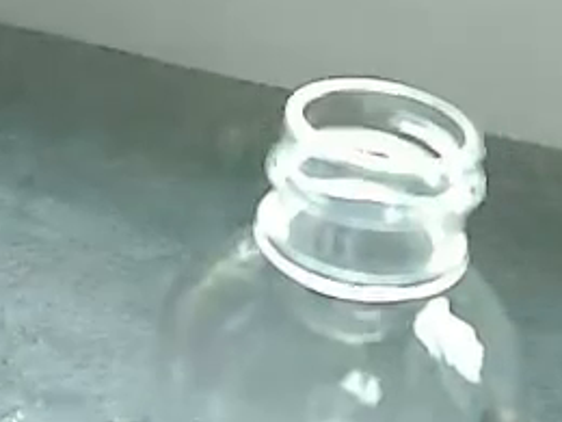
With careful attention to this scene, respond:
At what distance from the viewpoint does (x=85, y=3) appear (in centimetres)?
57.4

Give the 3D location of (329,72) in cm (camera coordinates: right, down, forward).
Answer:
(2.5, -7.2, 51.2)

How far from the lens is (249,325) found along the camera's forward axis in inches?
4.30

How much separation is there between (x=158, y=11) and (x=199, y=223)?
7.35 inches

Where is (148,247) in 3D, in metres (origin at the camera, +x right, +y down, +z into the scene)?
(-0.054, 0.015, 0.392)

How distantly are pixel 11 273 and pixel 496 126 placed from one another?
0.241 m

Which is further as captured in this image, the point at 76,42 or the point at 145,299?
the point at 76,42

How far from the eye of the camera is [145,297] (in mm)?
363

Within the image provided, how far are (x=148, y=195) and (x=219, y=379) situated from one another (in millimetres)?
323

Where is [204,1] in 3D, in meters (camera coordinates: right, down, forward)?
(-0.041, -0.113, 0.531)

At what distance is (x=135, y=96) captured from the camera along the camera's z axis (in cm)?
52.0

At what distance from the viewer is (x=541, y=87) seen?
45.8 centimetres

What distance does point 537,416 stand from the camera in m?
0.308

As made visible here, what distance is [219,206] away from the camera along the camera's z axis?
16.54 inches

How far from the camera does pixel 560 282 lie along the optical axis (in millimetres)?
373

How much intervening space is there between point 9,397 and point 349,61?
0.866 ft

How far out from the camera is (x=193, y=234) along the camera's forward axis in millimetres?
401

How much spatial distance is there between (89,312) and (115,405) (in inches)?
2.10

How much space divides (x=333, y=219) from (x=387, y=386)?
2.0cm
